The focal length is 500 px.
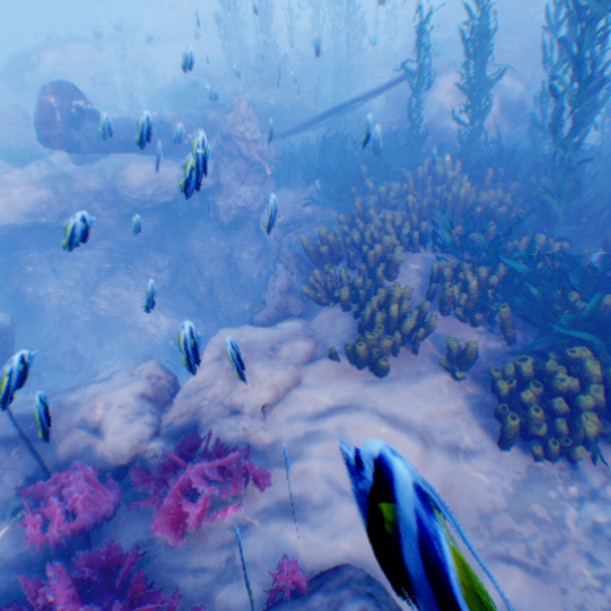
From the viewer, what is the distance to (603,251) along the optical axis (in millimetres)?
8674

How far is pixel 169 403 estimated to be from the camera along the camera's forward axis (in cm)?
730

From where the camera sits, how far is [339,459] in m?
6.19

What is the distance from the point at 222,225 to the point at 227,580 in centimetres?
1072

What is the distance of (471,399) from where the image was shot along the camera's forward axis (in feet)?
22.7

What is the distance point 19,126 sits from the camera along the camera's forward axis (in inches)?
760

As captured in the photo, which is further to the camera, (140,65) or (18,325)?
(140,65)

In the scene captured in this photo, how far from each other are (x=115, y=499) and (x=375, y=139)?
7954 millimetres

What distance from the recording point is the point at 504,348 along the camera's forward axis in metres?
7.43

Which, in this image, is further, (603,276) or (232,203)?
(232,203)

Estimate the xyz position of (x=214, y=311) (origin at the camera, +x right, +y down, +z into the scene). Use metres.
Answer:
(-2.92, 0.16, 15.53)

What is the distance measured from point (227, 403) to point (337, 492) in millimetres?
1947

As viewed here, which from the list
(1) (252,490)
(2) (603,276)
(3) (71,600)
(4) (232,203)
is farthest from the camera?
(4) (232,203)

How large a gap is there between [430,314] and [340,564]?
3.53 metres

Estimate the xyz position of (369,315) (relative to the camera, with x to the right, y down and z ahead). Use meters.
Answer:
(0.87, 0.14, 7.51)

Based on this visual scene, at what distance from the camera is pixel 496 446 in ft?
21.1

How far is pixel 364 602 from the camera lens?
4.79m

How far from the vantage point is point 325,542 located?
5.41m

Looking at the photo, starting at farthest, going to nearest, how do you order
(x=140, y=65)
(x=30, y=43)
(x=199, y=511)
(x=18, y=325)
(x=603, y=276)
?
(x=30, y=43) → (x=140, y=65) → (x=18, y=325) → (x=603, y=276) → (x=199, y=511)

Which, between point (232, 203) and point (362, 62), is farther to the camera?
point (362, 62)

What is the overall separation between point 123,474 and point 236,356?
126 inches

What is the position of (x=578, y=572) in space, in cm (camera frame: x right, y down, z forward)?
(261, 260, 541)

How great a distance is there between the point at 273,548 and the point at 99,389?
149 inches
